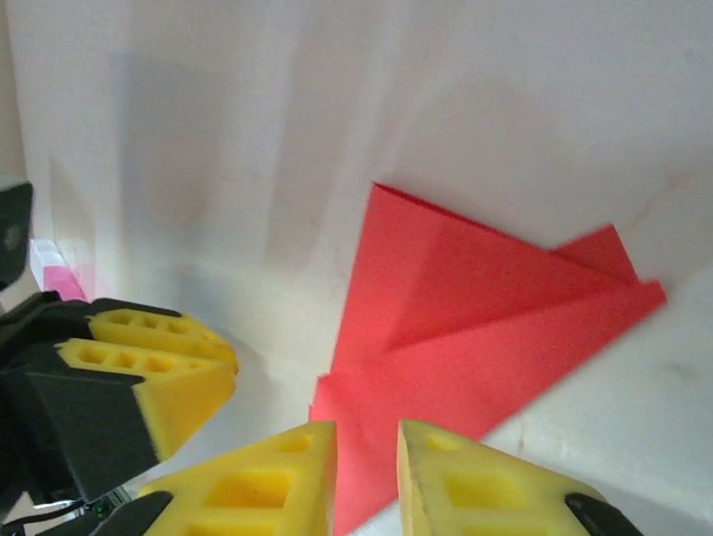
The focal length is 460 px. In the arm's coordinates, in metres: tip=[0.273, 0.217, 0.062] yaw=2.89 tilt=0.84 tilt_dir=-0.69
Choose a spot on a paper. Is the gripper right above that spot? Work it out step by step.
Paper: pixel (466, 318)
Going straight down, the gripper lands at: (497, 379)
Offset right in the image ~ -0.010 m
Offset up in the image ~ 0.016 m
Image right, in the arm's axes = (cos(yaw), sin(yaw)) = (cos(2.89), sin(2.89)) = (-0.969, 0.249)
Image up, in the arm's axes = (-sin(yaw), cos(yaw)) = (-0.249, -0.969)
Move = offset right * image right + offset up * image up = -0.010 * (-0.969, 0.249) + 0.016 * (-0.249, -0.969) = (0.006, -0.018) m
New position = tip + move = (0.273, 0.217) + (0.006, -0.018) = (0.279, 0.199) m
Length of the move = sqrt(0.006**2 + (-0.018)**2) = 0.019 m
Lined up (within 0.02 m)? 0.019 < 0.02, so yes
